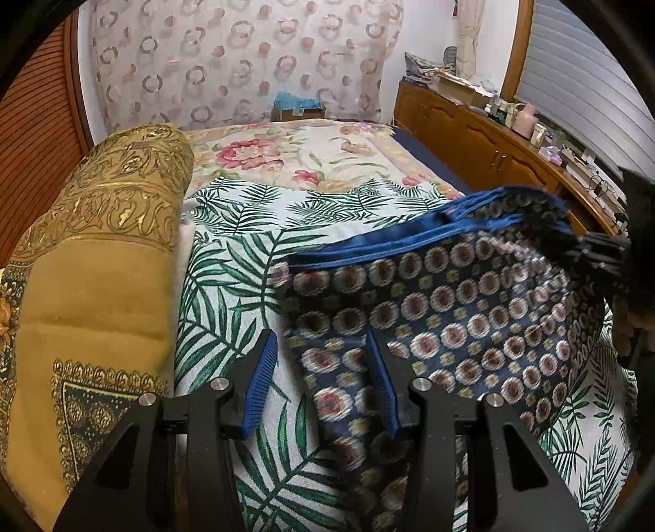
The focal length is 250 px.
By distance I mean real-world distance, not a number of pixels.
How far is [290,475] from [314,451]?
0.059 ft

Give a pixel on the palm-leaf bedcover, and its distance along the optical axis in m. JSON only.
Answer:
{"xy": [229, 287], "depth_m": 0.155}

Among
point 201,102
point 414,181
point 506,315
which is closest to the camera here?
point 506,315

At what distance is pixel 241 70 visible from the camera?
1216mm

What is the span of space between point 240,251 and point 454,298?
151 mm

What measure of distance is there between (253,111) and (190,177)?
174.2cm

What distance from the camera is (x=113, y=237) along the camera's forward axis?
0.305ft

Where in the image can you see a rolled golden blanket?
(94, 266)

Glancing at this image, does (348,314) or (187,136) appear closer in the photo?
(348,314)

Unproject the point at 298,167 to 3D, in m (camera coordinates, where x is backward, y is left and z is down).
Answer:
(-0.795, 0.076, -0.362)

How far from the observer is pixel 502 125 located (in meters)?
1.090

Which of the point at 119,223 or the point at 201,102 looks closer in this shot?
the point at 119,223

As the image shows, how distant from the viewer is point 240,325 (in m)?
0.139

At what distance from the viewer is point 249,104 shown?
4.708ft

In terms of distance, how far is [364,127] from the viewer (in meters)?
1.137

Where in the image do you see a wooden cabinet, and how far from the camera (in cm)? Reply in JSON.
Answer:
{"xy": [471, 139], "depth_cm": 117.1}

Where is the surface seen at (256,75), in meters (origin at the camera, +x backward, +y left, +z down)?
(-1.285, 0.436, -1.365)

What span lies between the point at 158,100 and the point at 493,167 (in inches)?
85.46

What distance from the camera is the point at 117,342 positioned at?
0.249 ft

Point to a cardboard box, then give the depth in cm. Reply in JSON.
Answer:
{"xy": [299, 113], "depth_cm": 142.8}

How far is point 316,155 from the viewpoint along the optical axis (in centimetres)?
86.5
